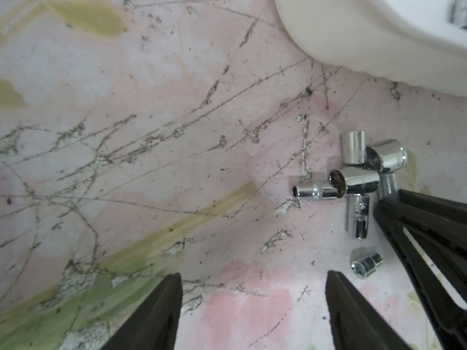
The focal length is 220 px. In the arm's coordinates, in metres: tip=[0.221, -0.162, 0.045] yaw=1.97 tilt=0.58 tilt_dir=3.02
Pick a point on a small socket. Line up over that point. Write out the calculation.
Small socket: at (366, 263)
Spot straight below the gripper: (237, 258)
Gap right in the picture ~ 0.083 m
Gap up in the picture ~ -0.011 m
Picture right, in the arm's axes = (cos(yaw), sin(yaw)) = (cos(1.97), sin(1.97)) = (-0.389, 0.921)
Picture up, in the arm's axes = (-sin(yaw), cos(yaw)) = (-0.921, -0.389)
Move = gap right * picture right + gap up * picture up = 0.083 * (-0.389, 0.921) + (-0.011) * (-0.921, -0.389) = (-0.022, 0.081) m
Target = tip + move = (0.221, -0.162) + (-0.022, 0.081) = (0.199, -0.081) m
Distance to move = sqrt((-0.022)**2 + 0.081**2) = 0.084 m
Lined up already (within 0.02 m)? 0.084 >= 0.02, so no
